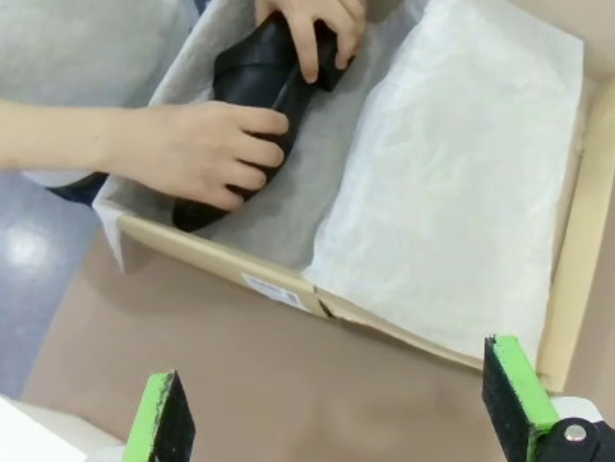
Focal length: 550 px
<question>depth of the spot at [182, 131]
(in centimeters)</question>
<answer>43.0 cm</answer>
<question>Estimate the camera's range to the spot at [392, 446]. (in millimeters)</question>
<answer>457 mm</answer>
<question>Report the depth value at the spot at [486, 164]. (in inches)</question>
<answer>18.0 in</answer>
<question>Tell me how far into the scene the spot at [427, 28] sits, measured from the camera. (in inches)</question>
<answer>17.7 in</answer>
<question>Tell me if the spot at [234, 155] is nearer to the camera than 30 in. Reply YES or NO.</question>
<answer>YES</answer>
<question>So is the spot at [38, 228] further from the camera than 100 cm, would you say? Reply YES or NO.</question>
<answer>YES</answer>
